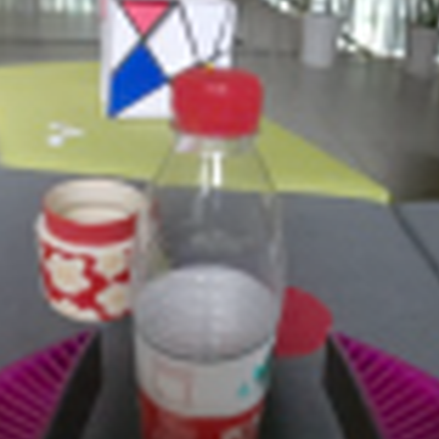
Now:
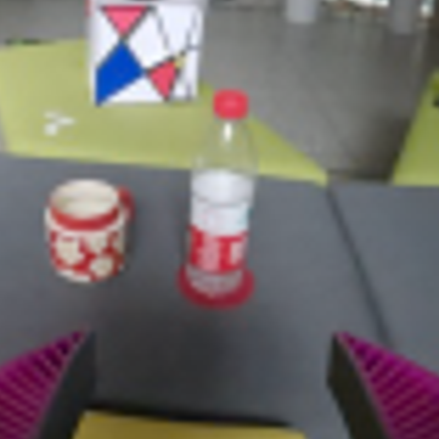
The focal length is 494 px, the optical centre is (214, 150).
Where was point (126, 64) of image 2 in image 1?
[146, 70]
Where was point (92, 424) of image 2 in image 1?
out of view
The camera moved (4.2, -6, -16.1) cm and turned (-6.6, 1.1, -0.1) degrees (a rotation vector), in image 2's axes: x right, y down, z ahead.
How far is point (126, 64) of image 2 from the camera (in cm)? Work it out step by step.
Match in image 1: (146, 70)
Lens distortion: small
With the camera's turn undone = (146, 70) rotated by (6.6, -1.1, 0.1) degrees = (135, 10)
Shift in y = 10 - 64 = -54 px
Pixels from centre = 10 - 150 = -140 px
Depth = (focal length * move down - pixels from centre * move ahead) / shift = (494 * (-6) - (-140) * (-16.1)) / (-54) = (-2964 - 2254) / (-54) = -5218 / (-54) = 96.6 cm
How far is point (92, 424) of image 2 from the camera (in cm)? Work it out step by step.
Match in image 1: out of view, so can't triangulate
Estimated depth ~ 34.5 cm
